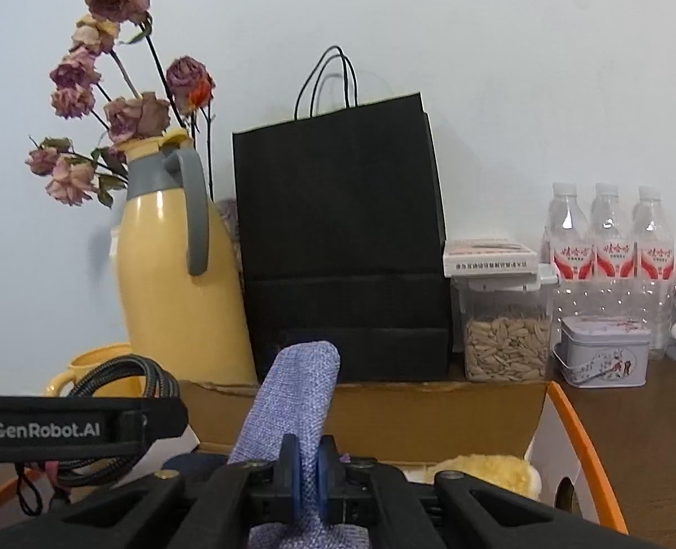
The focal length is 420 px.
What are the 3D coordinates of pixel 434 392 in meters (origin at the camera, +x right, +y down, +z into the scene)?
(0.070, 0.083, 0.284)

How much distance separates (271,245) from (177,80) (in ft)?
0.785

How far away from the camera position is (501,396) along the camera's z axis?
272 millimetres

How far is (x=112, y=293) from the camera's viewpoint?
764 millimetres

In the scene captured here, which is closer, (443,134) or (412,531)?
(412,531)

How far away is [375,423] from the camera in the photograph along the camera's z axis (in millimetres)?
300

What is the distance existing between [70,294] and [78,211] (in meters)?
0.198

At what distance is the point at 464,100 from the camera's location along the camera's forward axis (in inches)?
20.30

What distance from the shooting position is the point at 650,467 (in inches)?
9.23

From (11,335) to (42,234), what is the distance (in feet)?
1.265

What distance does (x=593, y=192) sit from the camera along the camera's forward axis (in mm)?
478

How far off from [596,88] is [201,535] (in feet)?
2.069

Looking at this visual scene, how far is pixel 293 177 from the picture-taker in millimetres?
498

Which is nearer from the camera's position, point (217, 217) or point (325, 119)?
point (217, 217)

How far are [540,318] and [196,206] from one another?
14.35 inches

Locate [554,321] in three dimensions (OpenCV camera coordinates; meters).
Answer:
(0.266, 0.047, 0.460)

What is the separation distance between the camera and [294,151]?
0.494 m

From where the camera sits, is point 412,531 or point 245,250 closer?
point 412,531

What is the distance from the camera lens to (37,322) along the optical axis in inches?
34.44

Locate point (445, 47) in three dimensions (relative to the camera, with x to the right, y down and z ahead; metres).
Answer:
(0.152, -0.323, 0.508)

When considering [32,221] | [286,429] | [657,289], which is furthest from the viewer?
[32,221]

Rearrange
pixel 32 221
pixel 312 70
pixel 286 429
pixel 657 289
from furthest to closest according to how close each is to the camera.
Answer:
1. pixel 32 221
2. pixel 312 70
3. pixel 657 289
4. pixel 286 429

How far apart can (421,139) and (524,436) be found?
308 millimetres
